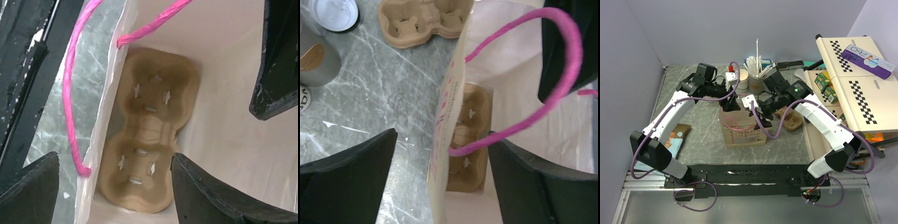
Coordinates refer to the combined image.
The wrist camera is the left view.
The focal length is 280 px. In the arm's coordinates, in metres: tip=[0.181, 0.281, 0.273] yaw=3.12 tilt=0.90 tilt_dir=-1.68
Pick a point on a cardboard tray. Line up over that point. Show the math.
Cardboard tray: at (150, 138)
Spot straight below the gripper: (105, 143)
Offset right in the picture ≈ 0.061 m
Offset up in the picture ≈ 0.005 m
Picture right, in the arm's axes = (cos(yaw), sin(yaw)) = (cos(3.12), sin(3.12)) = (-1.000, 0.022)
Picture up, in the arm's axes = (-sin(yaw), cos(yaw)) = (-0.022, -1.000)
Move = offset right * picture right + offset up * picture up = 0.061 * (-1.000, 0.022) + 0.005 * (-0.022, -1.000) = (-0.061, -0.004) m
New position = tip + move = (0.181, 0.281) + (-0.061, -0.004) = (0.120, 0.277) m
Distance to move = sqrt((-0.061)^2 + (-0.004)^2) = 0.061 m
Lined up before moving (within 0.02 m)? 0.061 >= 0.02, so no
